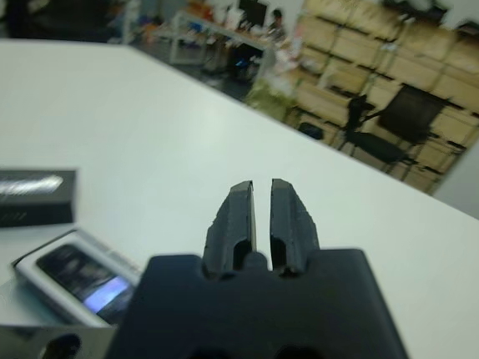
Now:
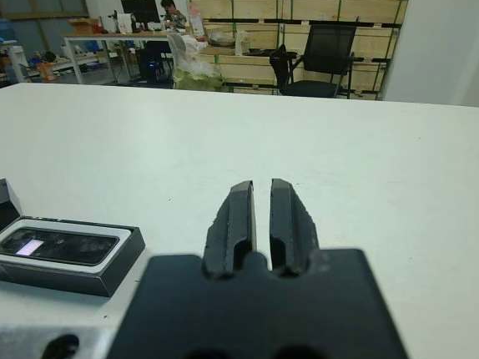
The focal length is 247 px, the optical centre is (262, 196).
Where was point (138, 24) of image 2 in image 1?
[242, 24]
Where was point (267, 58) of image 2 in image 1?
[345, 101]
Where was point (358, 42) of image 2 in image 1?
[440, 120]
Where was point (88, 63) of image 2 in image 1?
[186, 41]
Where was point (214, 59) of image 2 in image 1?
[296, 82]
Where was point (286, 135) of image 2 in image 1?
[346, 217]
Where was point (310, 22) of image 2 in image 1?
[401, 83]
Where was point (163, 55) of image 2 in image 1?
[251, 59]
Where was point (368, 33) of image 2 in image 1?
[454, 116]
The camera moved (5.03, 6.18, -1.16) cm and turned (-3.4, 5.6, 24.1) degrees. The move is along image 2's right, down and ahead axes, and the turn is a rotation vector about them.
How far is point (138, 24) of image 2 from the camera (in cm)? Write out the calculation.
In image 1: (242, 24)
Lens distortion: small
Without the rotation = (242, 24) rotated by (3.4, -5.6, -24.1) degrees = (140, 27)
Disparity in y = 27 − 24 = 3 px, too small to triangulate
Depth by eye ≈ 327.5 cm
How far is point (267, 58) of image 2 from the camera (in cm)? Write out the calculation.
In image 1: (345, 101)
Lens distortion: small
Without the rotation = (345, 101) rotated by (3.4, -5.6, -24.1) degrees = (273, 65)
Disparity in y = 65 − 58 = 7 px, too small to triangulate
Depth by eye ≈ 242.7 cm
